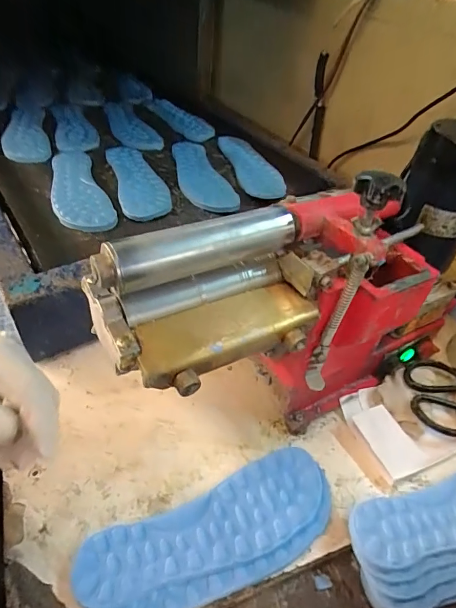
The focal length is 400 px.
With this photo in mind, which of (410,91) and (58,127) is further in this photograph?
(410,91)

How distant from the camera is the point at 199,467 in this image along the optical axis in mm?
438

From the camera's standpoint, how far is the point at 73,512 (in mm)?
396

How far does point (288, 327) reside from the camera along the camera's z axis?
33.3cm

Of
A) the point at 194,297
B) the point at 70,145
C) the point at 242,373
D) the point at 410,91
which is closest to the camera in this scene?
the point at 194,297

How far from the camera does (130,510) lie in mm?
402

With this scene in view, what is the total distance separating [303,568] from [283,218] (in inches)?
13.05

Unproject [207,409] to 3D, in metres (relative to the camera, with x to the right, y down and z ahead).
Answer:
(-0.026, 0.131, 0.494)

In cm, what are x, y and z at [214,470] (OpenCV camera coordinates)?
(-1.5, 18.5, 43.7)

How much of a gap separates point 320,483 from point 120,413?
245 millimetres

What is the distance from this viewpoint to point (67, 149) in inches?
28.87

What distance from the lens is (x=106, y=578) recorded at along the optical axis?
345 mm

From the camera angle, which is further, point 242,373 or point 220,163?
point 220,163

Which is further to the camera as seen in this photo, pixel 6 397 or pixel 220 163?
pixel 220 163

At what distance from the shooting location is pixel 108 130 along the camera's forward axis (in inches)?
32.73

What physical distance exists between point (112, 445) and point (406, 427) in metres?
0.35

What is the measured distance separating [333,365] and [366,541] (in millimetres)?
179

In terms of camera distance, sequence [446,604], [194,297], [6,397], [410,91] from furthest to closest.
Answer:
[410,91], [446,604], [194,297], [6,397]

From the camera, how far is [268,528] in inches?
15.04

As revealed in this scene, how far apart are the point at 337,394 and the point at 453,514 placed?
17.1 cm

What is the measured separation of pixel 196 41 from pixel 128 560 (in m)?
0.89

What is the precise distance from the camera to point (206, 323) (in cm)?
31.6

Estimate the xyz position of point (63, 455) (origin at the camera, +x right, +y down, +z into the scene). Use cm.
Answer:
(-18.1, 16.7, 43.6)
